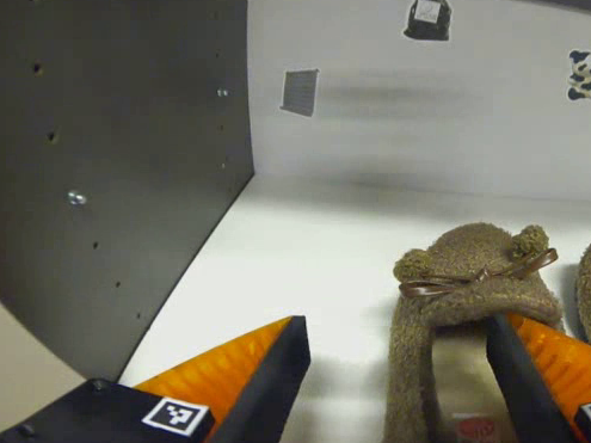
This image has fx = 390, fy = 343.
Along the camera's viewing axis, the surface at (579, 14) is 7.8 inches out.
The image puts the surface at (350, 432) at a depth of 6.9 inches.
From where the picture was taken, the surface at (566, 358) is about 3.7 inches away.
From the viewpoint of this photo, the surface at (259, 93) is 13.4 inches away.
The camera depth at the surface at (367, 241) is 12.3 inches.
